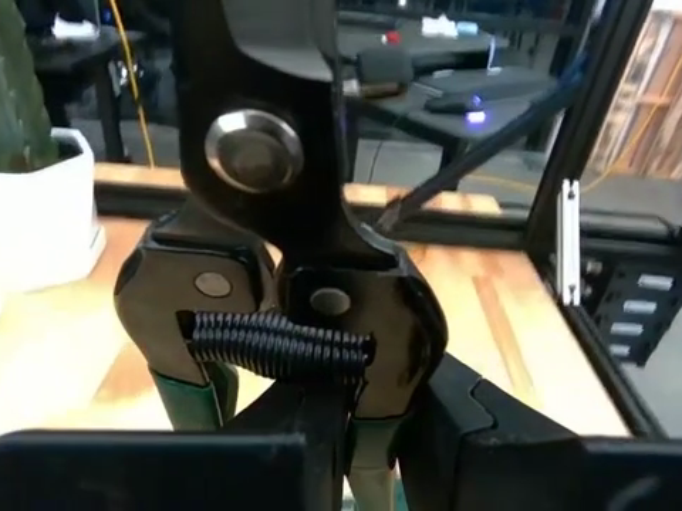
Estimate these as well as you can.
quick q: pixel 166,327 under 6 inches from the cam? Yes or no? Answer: yes
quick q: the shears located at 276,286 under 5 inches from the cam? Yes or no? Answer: yes
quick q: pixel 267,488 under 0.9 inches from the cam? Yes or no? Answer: no
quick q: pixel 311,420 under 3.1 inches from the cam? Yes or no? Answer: yes
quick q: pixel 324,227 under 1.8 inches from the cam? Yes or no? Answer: no
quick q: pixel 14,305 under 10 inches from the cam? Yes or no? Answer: no
